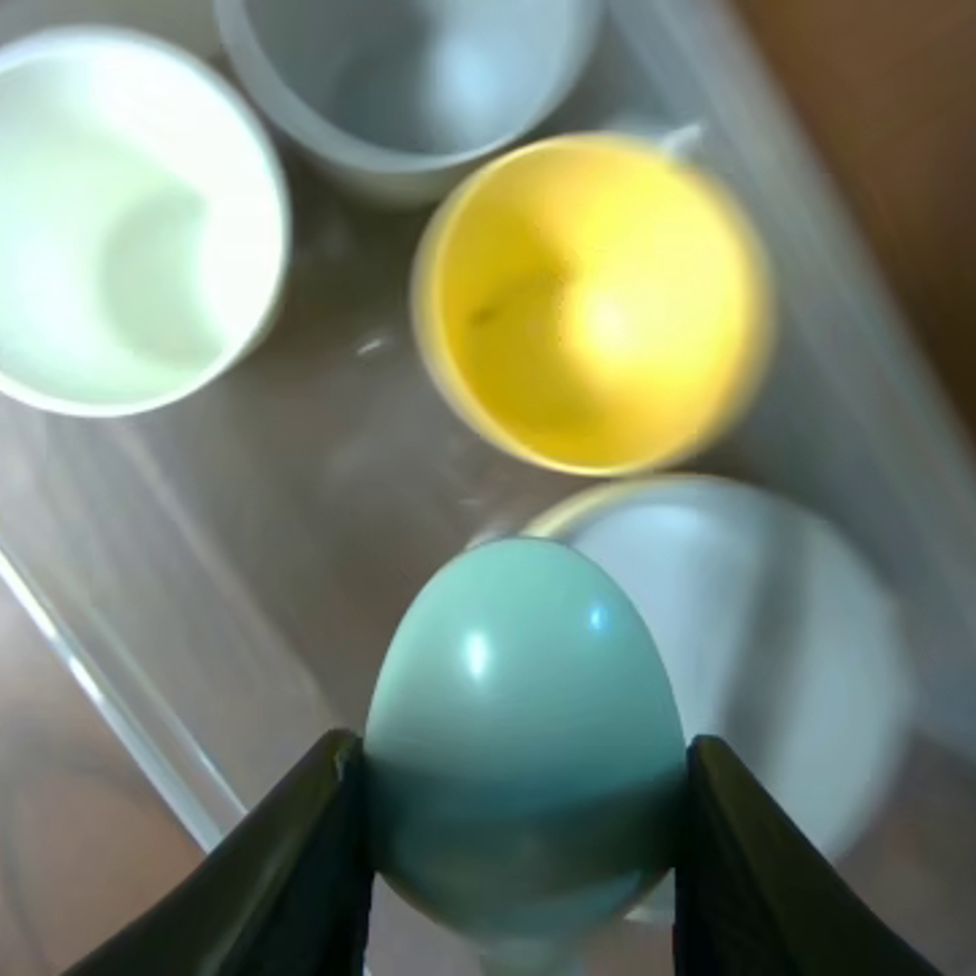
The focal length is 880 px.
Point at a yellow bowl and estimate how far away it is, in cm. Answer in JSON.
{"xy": [592, 294], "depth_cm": 27.4}
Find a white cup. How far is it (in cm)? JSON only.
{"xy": [93, 188], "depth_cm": 19.6}
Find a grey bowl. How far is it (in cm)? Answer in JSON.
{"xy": [405, 85], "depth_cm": 26.9}
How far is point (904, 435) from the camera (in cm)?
30.2
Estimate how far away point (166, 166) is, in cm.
20.0
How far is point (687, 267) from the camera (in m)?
0.201
